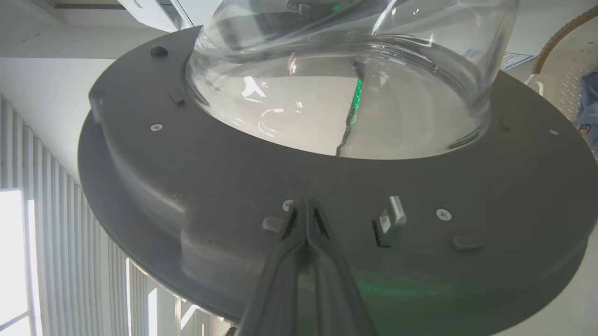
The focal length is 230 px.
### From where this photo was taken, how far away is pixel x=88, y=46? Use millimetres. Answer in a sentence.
Pixel x=88, y=46 is at a depth of 1443 millimetres.

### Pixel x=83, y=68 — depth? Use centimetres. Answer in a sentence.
The camera sees pixel x=83, y=68 at a depth of 138.2 centimetres.

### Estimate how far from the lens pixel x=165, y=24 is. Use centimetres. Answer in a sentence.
The distance from the camera to pixel x=165, y=24 is 41.8 centimetres.

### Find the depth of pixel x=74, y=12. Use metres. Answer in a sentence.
Pixel x=74, y=12 lies at roughly 1.510 metres from the camera.

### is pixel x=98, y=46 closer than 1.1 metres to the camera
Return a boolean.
false

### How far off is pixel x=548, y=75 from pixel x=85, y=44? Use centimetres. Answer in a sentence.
As the crow flies, pixel x=85, y=44 to pixel x=548, y=75 is 219.4 centimetres.

